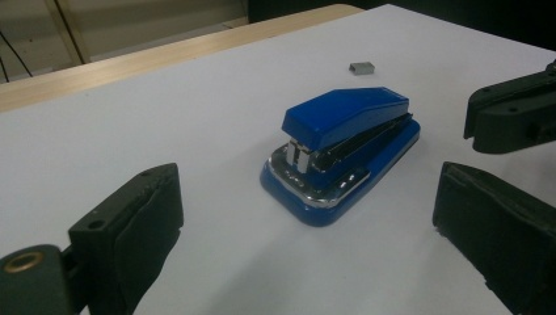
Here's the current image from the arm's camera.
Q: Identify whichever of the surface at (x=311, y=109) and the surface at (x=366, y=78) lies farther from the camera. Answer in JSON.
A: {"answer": "surface at (x=366, y=78)"}
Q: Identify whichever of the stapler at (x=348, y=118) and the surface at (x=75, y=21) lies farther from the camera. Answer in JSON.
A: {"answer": "surface at (x=75, y=21)"}
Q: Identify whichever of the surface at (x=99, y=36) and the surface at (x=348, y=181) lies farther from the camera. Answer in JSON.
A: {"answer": "surface at (x=99, y=36)"}
